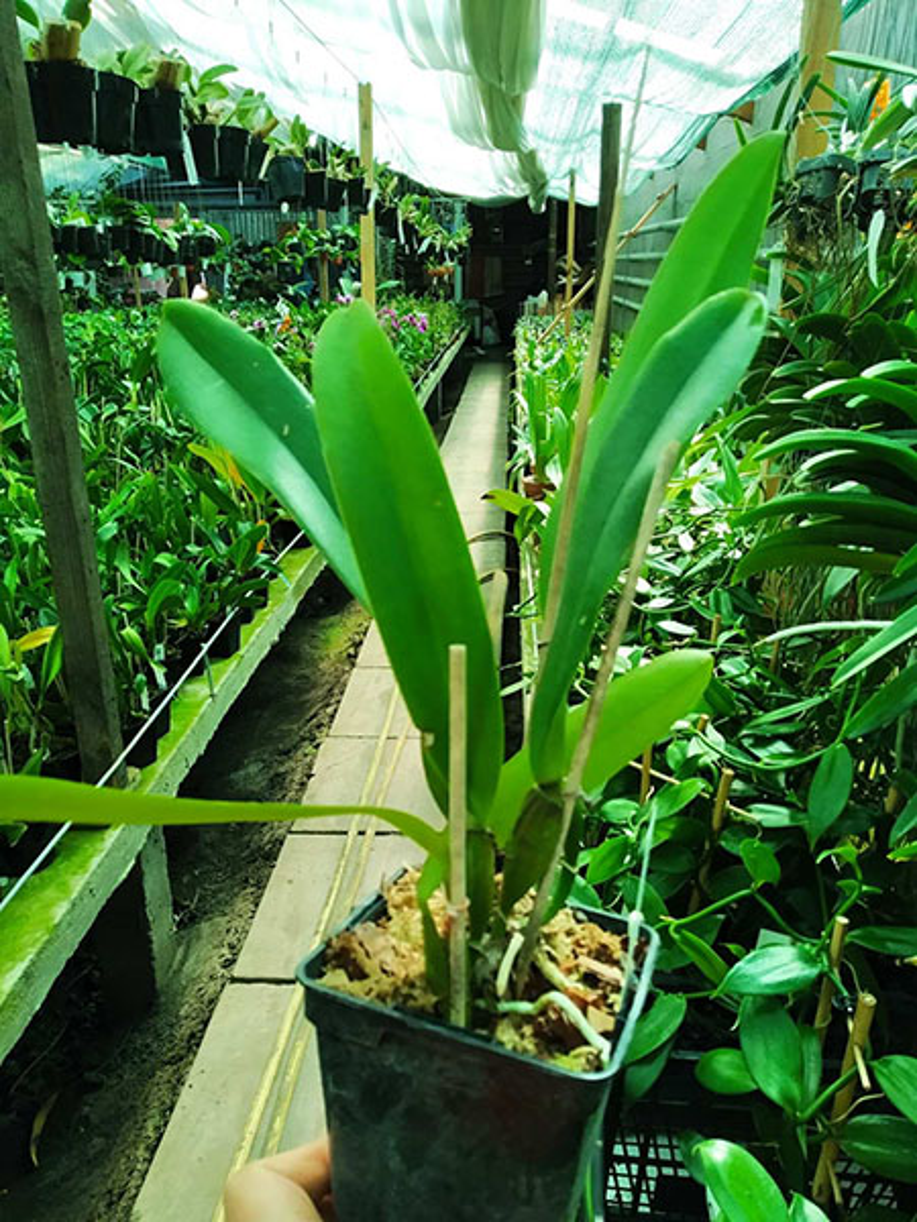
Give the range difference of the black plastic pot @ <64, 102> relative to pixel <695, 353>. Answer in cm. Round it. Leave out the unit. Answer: 94
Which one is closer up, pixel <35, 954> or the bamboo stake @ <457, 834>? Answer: bamboo stake @ <457, 834>
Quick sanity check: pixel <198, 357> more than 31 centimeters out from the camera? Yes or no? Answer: yes
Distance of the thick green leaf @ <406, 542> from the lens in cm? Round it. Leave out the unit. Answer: 45
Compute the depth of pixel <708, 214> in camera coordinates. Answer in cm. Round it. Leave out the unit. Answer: 45
